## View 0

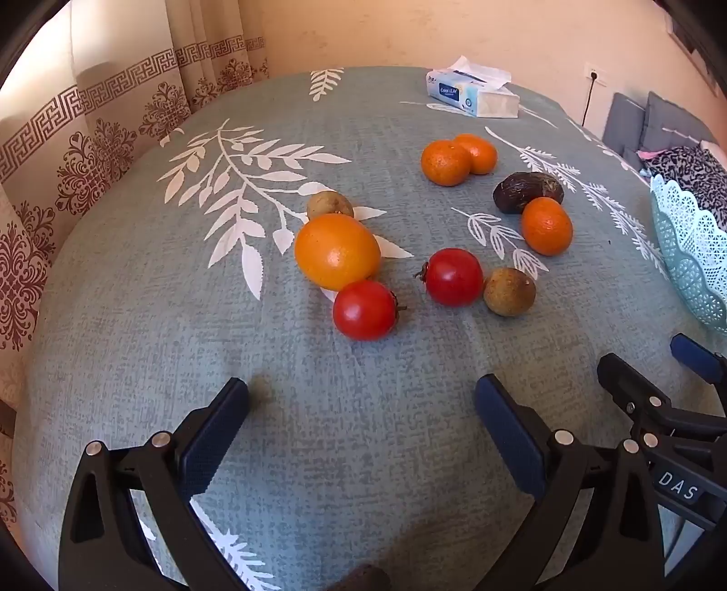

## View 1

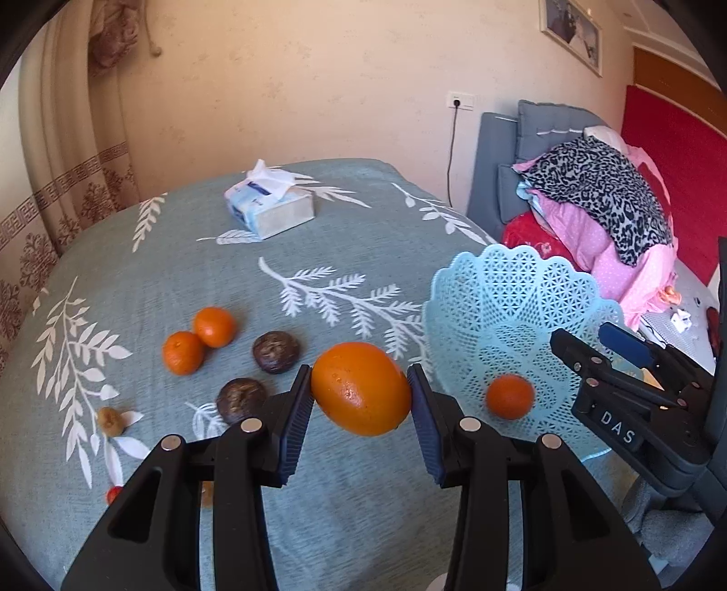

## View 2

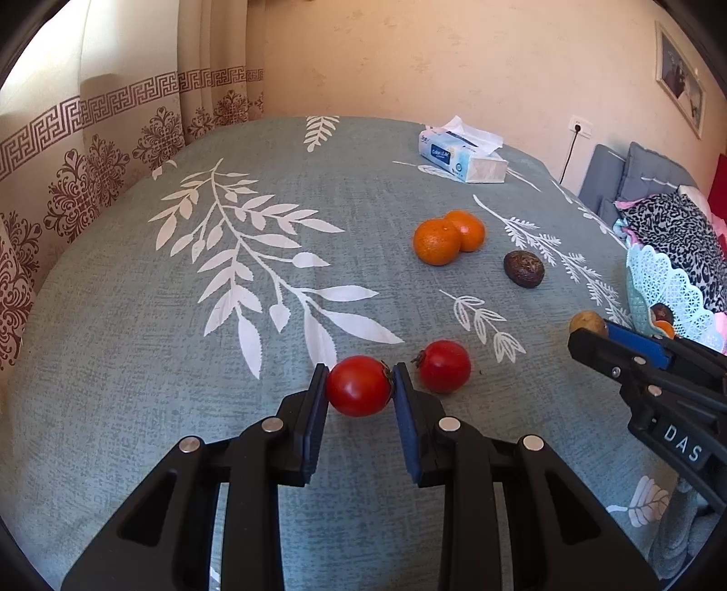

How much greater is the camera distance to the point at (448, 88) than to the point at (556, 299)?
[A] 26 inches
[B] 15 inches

[A] 26 inches

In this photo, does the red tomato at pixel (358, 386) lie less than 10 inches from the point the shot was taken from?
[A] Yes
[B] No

[A] Yes

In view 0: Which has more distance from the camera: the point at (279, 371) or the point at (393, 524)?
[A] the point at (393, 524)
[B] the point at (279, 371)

[B] the point at (279, 371)

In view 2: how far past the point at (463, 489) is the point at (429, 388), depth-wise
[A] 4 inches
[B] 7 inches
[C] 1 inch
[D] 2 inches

[A] 4 inches

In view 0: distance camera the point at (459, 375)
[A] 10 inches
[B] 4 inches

[B] 4 inches

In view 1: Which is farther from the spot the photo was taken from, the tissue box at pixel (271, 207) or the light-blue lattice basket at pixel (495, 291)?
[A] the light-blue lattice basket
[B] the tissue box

[B] the tissue box

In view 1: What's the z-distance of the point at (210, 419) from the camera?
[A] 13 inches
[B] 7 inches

[B] 7 inches

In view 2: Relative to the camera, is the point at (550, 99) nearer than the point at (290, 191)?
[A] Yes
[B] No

[B] No

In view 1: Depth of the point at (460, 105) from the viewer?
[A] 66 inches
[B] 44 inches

[B] 44 inches

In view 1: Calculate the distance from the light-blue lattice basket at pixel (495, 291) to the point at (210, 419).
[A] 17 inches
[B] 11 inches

[B] 11 inches

